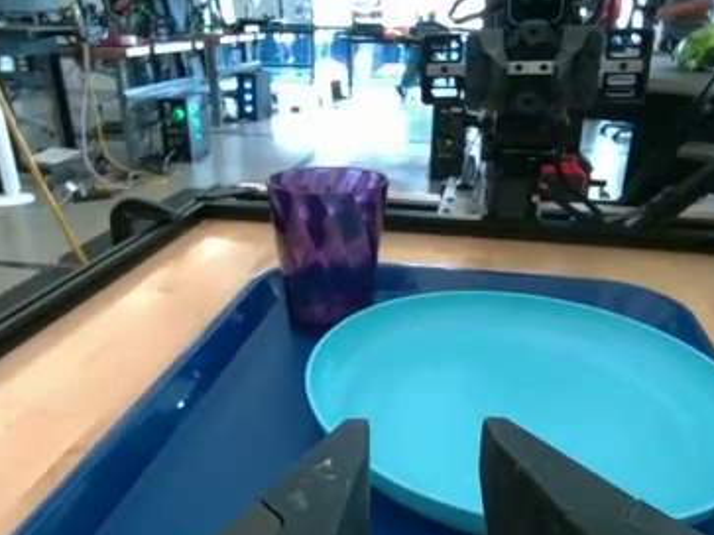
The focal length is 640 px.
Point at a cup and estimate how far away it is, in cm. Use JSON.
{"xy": [329, 201], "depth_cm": 43.1}
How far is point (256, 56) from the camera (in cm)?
501.1
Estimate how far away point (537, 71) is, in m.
0.509
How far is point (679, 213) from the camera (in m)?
0.673
